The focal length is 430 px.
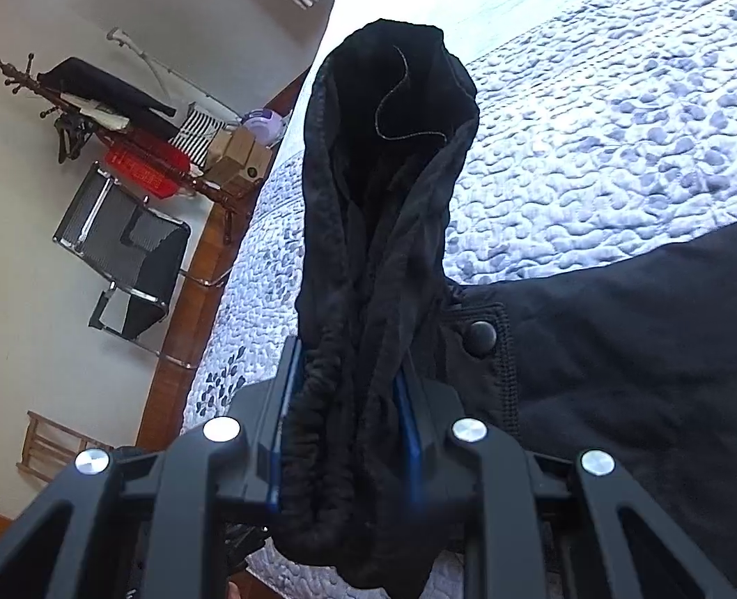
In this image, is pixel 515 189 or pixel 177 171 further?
pixel 177 171

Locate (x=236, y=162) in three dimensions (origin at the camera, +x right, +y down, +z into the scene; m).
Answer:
(-0.802, -0.822, 2.410)

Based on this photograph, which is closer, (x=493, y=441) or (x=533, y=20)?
(x=493, y=441)

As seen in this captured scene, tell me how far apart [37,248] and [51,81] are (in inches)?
35.58

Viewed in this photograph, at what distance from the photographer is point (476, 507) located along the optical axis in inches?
2.66

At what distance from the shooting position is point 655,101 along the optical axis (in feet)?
1.054

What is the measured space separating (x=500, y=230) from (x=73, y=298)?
2.328m

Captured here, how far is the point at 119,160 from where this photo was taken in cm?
194.3

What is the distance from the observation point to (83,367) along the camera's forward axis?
197.7cm

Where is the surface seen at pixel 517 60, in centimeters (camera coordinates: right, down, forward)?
(22.0, -33.3, 51.5)

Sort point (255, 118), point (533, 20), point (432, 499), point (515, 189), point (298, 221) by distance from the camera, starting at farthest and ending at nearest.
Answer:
1. point (255, 118)
2. point (298, 221)
3. point (533, 20)
4. point (515, 189)
5. point (432, 499)

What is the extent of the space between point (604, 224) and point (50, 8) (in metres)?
3.102

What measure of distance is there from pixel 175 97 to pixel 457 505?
2.910 meters

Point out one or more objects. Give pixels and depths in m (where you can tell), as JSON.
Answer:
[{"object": "coat rack", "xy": [49, 94], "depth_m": 1.566}, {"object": "mesh chair", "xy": [135, 263]}, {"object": "pants", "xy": [657, 381], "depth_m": 0.196}, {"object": "bunched elastic waistband", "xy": [344, 458], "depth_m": 0.098}]

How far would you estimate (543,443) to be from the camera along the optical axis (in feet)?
0.804

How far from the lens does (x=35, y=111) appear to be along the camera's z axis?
5.508 ft

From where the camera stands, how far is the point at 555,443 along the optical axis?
0.238 meters

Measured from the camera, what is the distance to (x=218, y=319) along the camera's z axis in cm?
87.7
